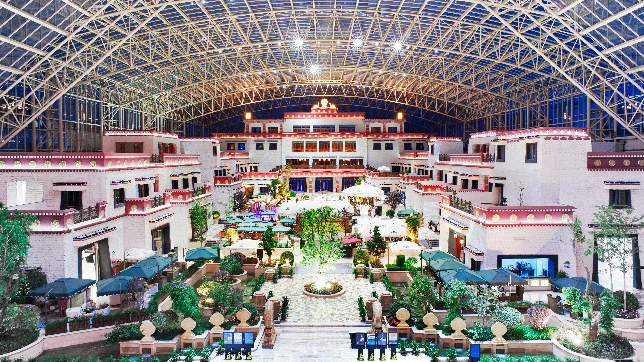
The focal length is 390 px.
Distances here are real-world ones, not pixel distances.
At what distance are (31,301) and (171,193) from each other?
12.5 meters

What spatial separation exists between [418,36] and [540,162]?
65.2 feet

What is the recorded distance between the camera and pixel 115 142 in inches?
1309

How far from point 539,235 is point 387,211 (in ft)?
63.4

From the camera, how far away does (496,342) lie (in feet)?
48.9

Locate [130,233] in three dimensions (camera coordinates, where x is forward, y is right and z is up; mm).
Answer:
(25031, -12412, -3423)

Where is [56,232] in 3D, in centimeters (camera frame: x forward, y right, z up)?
(1880, -1295, -253)

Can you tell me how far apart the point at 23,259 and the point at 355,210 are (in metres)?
30.6

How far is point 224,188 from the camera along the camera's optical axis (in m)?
44.0

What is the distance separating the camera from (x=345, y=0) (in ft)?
104

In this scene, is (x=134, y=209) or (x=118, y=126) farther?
(x=118, y=126)

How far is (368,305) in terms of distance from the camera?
18.0 m

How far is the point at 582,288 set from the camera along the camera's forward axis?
1711cm

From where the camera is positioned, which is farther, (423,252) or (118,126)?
(118,126)

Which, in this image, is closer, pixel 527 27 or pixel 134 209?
pixel 134 209

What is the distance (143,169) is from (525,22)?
3128 centimetres

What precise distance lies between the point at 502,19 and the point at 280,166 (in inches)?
1457

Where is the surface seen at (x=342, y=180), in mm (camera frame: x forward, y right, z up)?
(57000, 2986, 12)

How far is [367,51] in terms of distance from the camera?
42844 millimetres

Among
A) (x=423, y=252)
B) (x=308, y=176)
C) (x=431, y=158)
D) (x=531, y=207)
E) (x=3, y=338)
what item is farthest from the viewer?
(x=308, y=176)

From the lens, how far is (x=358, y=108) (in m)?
72.1

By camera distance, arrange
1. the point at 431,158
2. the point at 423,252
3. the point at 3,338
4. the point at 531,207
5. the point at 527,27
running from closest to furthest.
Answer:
the point at 3,338
the point at 531,207
the point at 423,252
the point at 527,27
the point at 431,158

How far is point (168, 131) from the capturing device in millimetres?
64250
